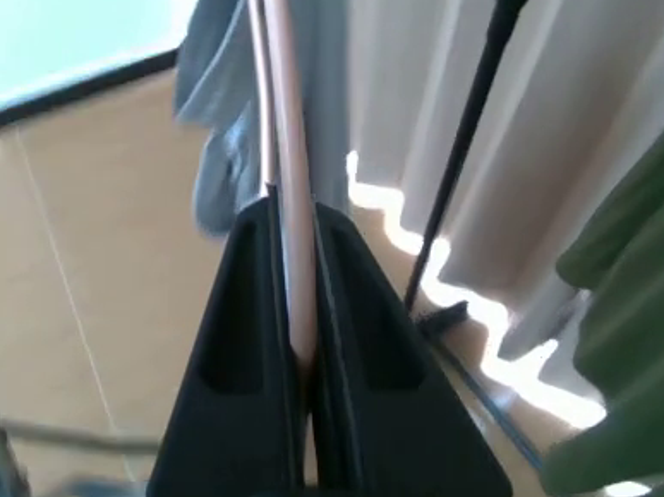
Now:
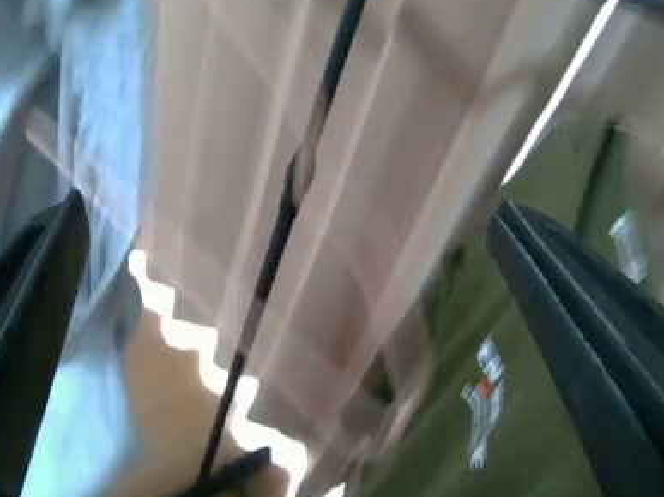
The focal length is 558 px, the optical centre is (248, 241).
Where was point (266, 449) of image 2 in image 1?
[462, 305]
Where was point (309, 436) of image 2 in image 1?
[509, 294]
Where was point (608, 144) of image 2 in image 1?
out of view
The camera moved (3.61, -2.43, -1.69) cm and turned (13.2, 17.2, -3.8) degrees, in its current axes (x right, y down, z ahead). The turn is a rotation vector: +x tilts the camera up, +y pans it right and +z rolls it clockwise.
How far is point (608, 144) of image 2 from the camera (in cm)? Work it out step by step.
Match in image 1: out of view, so can't triangulate
Estimated depth ≈ 42.6 cm
